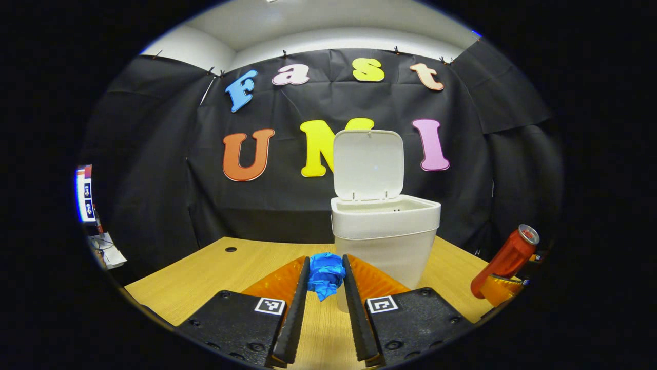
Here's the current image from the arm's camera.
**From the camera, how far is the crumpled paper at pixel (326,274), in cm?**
10.8 cm

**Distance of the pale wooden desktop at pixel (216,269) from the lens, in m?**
0.386 m

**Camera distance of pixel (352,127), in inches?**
26.7 in

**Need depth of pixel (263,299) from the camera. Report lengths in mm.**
60 mm

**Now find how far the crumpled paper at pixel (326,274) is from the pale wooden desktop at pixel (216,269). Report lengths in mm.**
514 mm

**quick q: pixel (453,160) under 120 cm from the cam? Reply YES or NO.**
YES

